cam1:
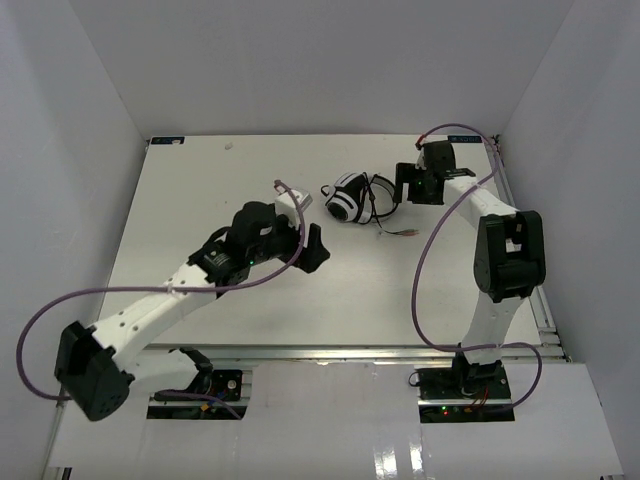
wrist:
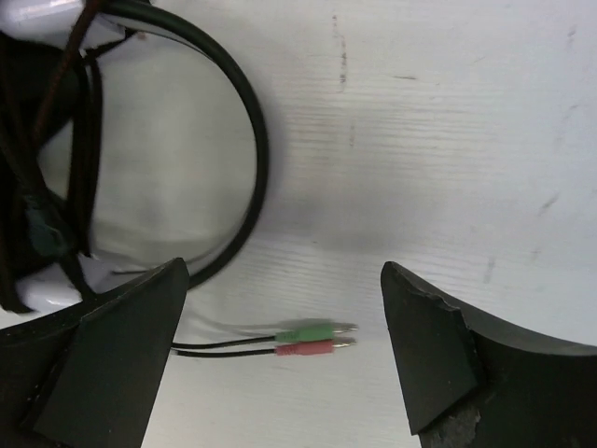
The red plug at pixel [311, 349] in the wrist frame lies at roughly 22.0cm from the camera.
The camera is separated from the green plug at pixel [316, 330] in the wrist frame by 21.9cm.
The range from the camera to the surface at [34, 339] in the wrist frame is 6.9cm.
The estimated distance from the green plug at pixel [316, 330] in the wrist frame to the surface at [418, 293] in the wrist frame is 12.2cm.
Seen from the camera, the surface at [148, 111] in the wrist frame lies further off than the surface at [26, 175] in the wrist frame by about 3.9cm.
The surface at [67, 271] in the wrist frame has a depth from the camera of 18.6cm.
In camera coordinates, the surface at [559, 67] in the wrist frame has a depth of 17.1cm.
